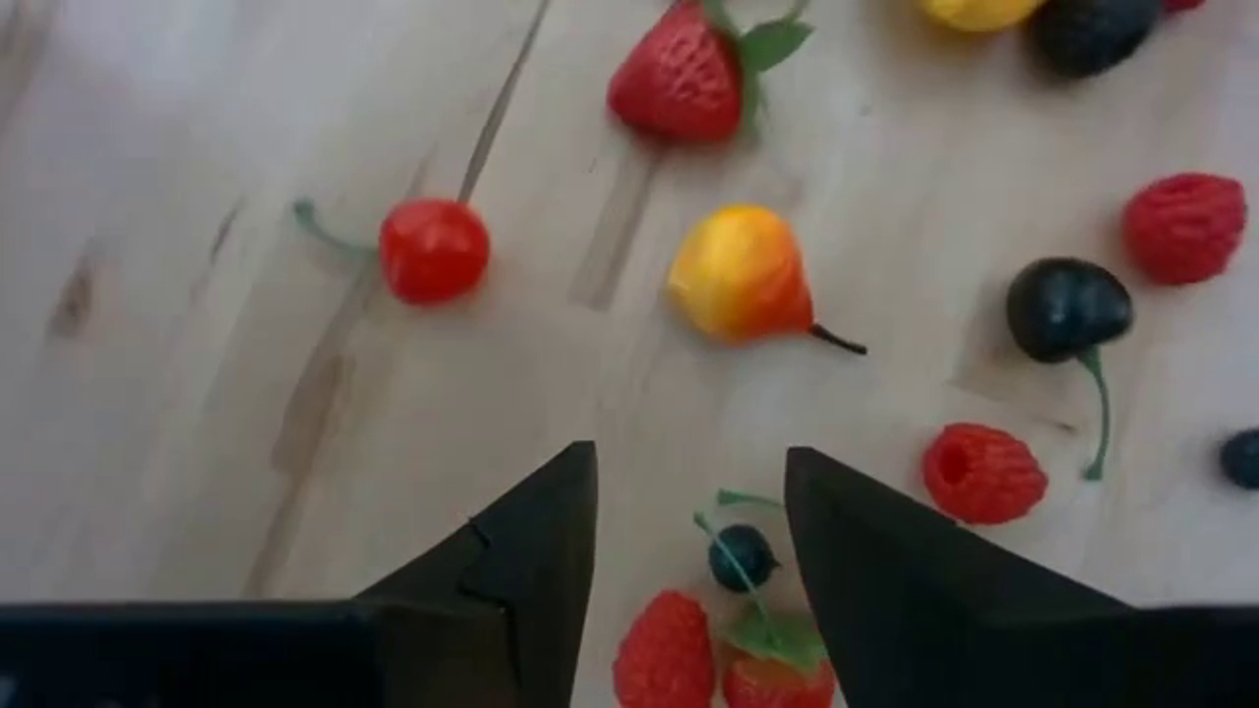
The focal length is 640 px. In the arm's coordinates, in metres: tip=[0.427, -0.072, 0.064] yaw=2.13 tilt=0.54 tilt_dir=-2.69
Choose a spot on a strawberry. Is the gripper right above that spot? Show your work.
Strawberry: at (681, 83)
Going straight down, the gripper lands at: (667, 473)
Error right in the picture ~ 0.001 m
Error up in the picture ~ 0.084 m
Picture right, in the arm's axes = (cos(yaw), sin(yaw)) = (cos(2.13), sin(2.13)) = (-0.531, 0.848)
Picture up, in the arm's axes = (-sin(yaw), cos(yaw)) = (-0.848, -0.531)
Move = error right * picture right + error up * picture up = 0.001 * (-0.531, 0.848) + 0.084 * (-0.848, -0.531) = (-0.072, -0.044) m
Target = tip + move = (0.427, -0.072) + (-0.072, -0.044) = (0.355, -0.116) m
Distance to move = sqrt((-0.072)**2 + (-0.044)**2) = 0.084 m
Lined up (within 0.02 m)? 0.084 >= 0.02, so no
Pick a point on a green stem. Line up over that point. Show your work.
Green stem: at (730, 555)
Going straight down, the gripper lands at: (667, 473)
Error right in the picture ~ 0.014 m
Error up in the picture ~ -0.019 m
Picture right, in the arm's axes = (cos(yaw), sin(yaw)) = (cos(2.13), sin(2.13)) = (-0.531, 0.848)
Picture up, in the arm's axes = (-sin(yaw), cos(yaw)) = (-0.848, -0.531)
Move = error right * picture right + error up * picture up = 0.014 * (-0.531, 0.848) + (-0.019) * (-0.848, -0.531) = (0.009, 0.022) m
Target = tip + move = (0.427, -0.072) + (0.009, 0.022) = (0.436, -0.050) m
Distance to move = sqrt(0.009**2 + 0.022**2) = 0.024 m
Lined up already (within 0.02 m)? 0.024 >= 0.02, so no
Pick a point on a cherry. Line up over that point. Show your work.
Cherry: at (435, 248)
Going straight down, the gripper lands at: (667, 473)
Error right in the picture ~ -0.052 m
Error up in the picture ~ 0.048 m
Picture right, in the arm's axes = (cos(yaw), sin(yaw)) = (cos(2.13), sin(2.13)) = (-0.531, 0.848)
Picture up, in the arm's axes = (-sin(yaw), cos(yaw)) = (-0.848, -0.531)
Move = error right * picture right + error up * picture up = -0.052 * (-0.531, 0.848) + 0.048 * (-0.848, -0.531) = (-0.013, -0.070) m
Target = tip + move = (0.427, -0.072) + (-0.013, -0.070) = (0.414, -0.142) m
Distance to move = sqrt((-0.013)**2 + (-0.070)**2) = 0.071 m
Lined up already (within 0.02 m)? 0.071 >= 0.02, so no
